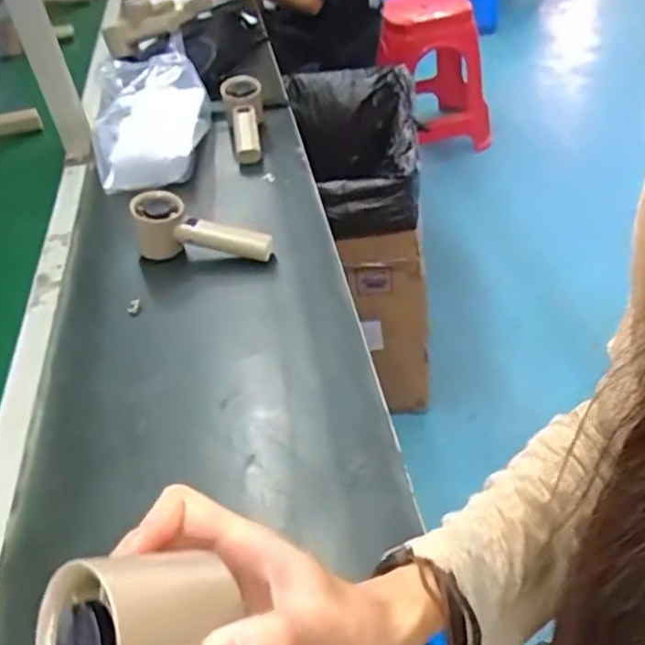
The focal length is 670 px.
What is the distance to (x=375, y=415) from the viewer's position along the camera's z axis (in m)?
0.567

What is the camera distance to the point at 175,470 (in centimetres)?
53.2

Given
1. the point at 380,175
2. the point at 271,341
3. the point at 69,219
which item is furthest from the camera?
the point at 380,175

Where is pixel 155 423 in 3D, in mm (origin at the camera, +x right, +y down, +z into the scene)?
(-144, 86, 574)

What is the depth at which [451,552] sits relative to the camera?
34.2cm

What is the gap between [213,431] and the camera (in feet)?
1.842

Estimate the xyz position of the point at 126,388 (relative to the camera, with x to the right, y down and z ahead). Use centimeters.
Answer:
(-17.8, 6.0, 60.7)

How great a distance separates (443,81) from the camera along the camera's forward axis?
238.5 cm

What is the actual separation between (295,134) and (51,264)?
384mm

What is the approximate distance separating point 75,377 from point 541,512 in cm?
43.2

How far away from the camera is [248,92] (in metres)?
0.960

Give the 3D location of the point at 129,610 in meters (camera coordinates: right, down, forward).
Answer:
(-0.067, 0.099, 0.232)

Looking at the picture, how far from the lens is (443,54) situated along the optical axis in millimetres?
2359

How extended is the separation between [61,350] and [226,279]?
18.3cm

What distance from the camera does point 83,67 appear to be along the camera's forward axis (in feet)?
4.636

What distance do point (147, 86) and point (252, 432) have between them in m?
0.579

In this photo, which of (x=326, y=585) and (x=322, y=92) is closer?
(x=326, y=585)

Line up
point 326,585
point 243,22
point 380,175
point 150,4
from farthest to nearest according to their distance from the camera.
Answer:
point 150,4
point 243,22
point 380,175
point 326,585

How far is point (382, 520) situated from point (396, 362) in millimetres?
894

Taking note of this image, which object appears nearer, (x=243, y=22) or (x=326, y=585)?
(x=326, y=585)

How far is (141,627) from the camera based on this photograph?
9.08 inches

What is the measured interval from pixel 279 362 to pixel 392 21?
165.9 cm

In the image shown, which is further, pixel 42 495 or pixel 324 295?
pixel 324 295
